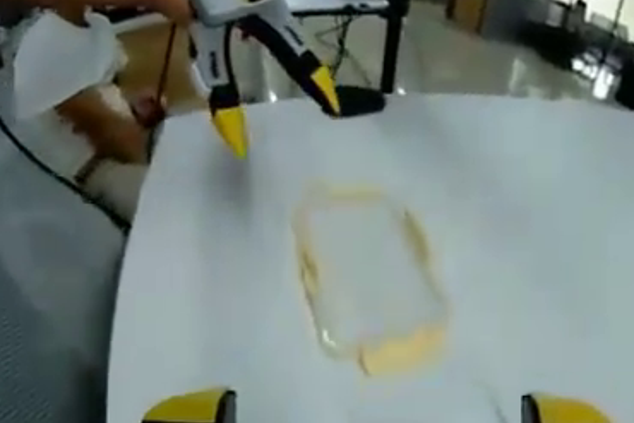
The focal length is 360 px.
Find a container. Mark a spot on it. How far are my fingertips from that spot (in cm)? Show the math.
Where the fingertips would meet: pixel (401, 384), depth ≈ 12.8 cm
Container: pixel (365, 280), depth ≈ 30.7 cm
Ahead = object depth - fingertip depth = 30.7 - 12.8 = 17.9 cm
Right of the fingertips ≈ -1.6 cm
Down from the fingertips ≈ -1.9 cm
Distance = √(ahead² + right² + down²) = √(17.9² + (-1.6)² + (-1.9)²) = 18.1 cm
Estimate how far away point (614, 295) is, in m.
0.32
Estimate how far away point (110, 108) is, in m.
0.65
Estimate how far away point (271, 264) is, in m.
0.31
